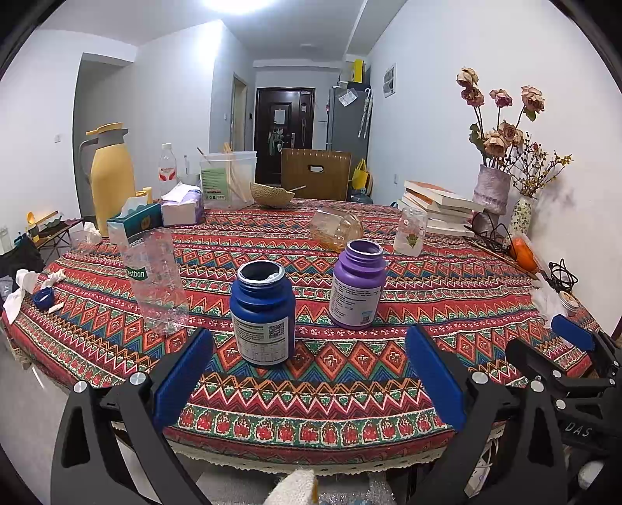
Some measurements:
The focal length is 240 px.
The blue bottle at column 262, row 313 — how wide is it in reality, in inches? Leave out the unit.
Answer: 2.3
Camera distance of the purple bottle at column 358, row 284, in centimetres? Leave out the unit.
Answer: 25.2
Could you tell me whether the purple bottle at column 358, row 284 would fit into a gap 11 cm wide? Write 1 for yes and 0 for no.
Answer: 1
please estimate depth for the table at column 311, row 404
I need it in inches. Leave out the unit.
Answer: 7.5
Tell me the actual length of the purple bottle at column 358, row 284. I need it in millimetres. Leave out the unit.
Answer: 107
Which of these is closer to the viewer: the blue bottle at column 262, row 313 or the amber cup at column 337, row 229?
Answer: blue bottle
